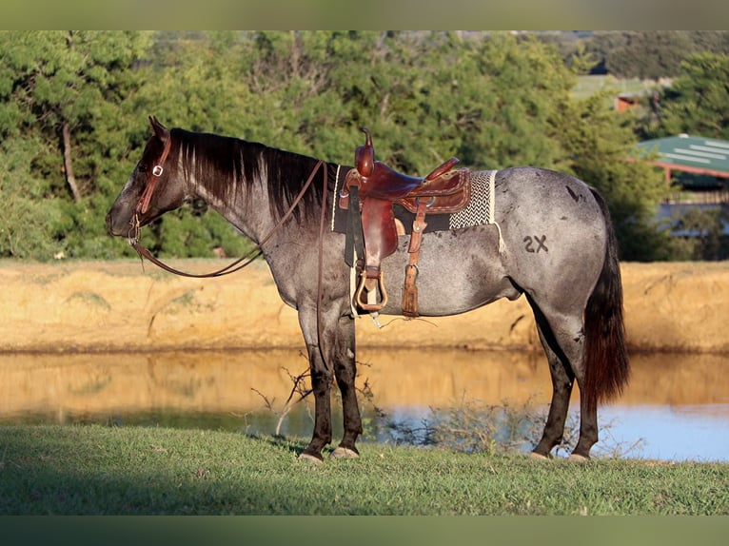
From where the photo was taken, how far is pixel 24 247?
40.8 metres

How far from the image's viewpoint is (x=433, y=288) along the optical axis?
1403cm

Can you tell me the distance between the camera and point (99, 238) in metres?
43.0

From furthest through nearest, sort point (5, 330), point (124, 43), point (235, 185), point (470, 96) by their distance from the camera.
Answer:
point (470, 96)
point (124, 43)
point (5, 330)
point (235, 185)

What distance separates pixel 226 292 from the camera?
112 feet

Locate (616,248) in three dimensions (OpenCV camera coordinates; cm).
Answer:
(168, -16, 1426)

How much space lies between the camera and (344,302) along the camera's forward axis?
14125 millimetres

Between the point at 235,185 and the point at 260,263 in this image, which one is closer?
the point at 235,185

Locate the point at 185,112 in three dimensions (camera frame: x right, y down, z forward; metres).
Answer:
(-3.81, -3.41, 45.53)

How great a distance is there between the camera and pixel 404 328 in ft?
113

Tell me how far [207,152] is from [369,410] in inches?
392

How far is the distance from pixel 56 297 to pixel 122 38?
1166 centimetres

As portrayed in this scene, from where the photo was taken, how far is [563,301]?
546 inches

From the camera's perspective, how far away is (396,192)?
1391 cm

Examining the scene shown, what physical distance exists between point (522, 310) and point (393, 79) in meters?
19.5

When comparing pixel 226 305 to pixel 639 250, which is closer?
pixel 226 305

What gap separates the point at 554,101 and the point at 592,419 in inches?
1967

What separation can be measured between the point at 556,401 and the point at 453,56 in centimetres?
4374

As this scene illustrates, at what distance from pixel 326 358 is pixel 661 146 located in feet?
182

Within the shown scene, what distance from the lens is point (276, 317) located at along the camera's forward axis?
3431 cm

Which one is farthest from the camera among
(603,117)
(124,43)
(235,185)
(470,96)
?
(603,117)

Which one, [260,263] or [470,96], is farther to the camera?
[470,96]

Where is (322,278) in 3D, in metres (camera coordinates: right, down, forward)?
(-0.27, 0.03, 13.91)
